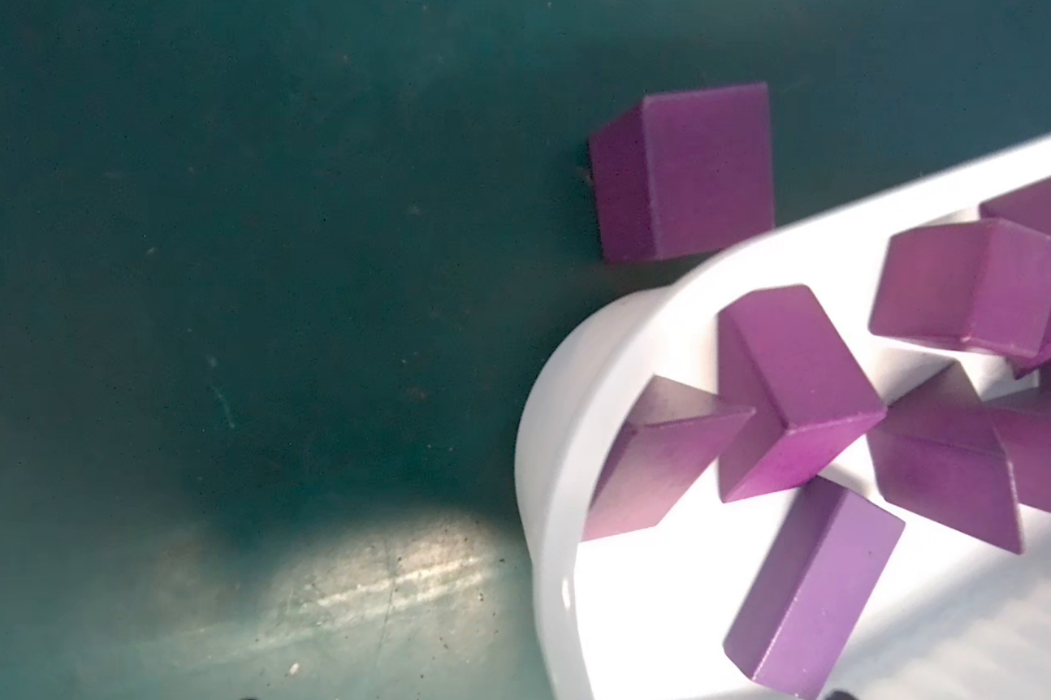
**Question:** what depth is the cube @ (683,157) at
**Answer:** Its depth is about 11.0 cm.

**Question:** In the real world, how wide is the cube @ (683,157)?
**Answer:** About 3.8 cm across.

